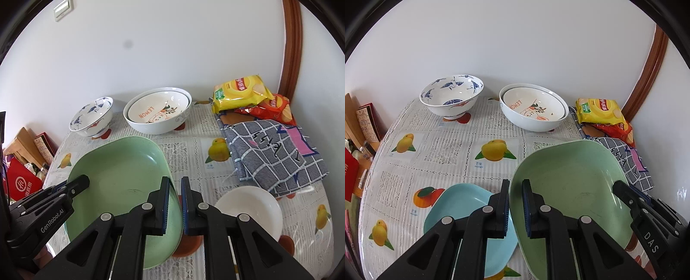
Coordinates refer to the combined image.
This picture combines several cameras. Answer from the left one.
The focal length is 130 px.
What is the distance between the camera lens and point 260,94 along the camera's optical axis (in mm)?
278

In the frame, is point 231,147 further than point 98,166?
Yes

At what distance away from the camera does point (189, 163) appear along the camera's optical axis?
11.45 inches

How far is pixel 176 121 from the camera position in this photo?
1.019ft

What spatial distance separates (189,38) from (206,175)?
0.399 metres

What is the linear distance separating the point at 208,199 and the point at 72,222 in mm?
228

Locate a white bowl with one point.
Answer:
(158, 113)

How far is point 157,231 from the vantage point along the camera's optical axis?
6.3 centimetres

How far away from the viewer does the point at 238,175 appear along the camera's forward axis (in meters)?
0.247

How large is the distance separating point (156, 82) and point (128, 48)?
0.527 ft

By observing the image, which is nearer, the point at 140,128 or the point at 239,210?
the point at 239,210

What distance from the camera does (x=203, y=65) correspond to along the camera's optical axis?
1.242ft

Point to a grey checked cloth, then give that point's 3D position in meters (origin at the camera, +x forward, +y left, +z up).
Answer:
(271, 151), at (0.243, -0.218, -0.009)

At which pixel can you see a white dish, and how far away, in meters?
[254, 206], 0.177 meters

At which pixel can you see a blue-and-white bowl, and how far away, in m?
[91, 117], 0.431 m

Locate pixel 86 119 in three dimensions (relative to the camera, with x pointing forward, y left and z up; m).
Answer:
(0.418, 0.338, 0.104)

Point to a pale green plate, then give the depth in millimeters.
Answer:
(121, 176), 151 millimeters

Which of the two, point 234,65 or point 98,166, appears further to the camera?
point 234,65

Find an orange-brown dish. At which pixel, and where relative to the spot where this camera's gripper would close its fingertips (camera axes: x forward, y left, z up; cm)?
(187, 245), offset (3.8, -1.8, -11.9)

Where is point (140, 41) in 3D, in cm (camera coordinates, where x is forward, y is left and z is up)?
(31.1, 10.9, 33.1)

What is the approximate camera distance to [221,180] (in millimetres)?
254

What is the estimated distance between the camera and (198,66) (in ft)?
1.256

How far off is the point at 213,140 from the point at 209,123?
0.068m
